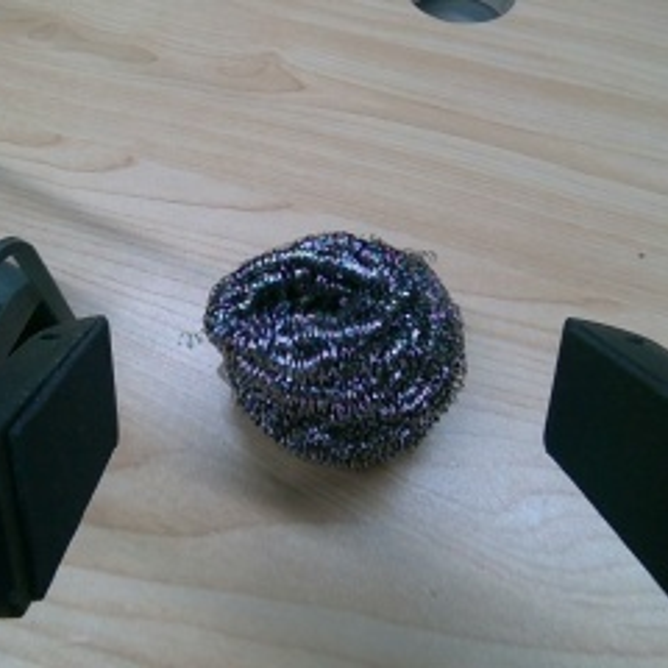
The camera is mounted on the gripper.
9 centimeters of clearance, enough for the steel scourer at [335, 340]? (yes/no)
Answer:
yes
